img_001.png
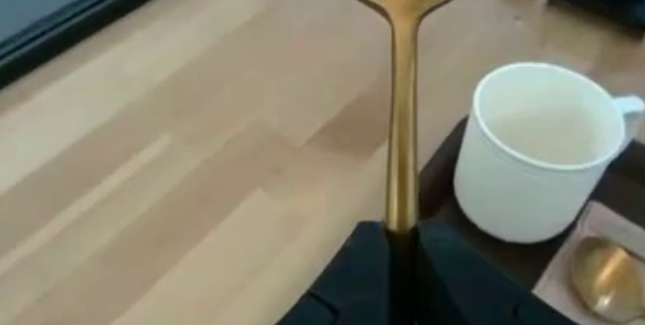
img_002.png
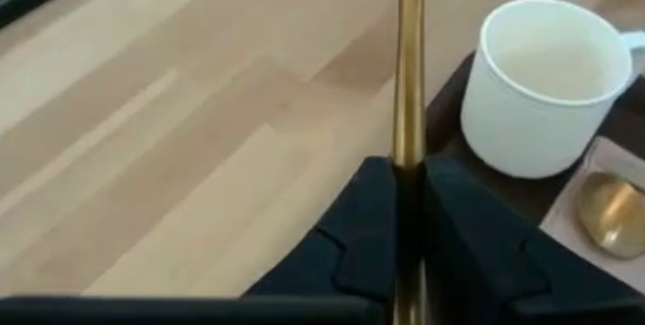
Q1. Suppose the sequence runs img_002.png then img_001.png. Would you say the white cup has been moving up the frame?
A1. no

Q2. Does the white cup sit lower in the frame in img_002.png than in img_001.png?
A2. no

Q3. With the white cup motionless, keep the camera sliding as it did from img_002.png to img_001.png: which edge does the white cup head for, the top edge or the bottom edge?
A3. the bottom edge

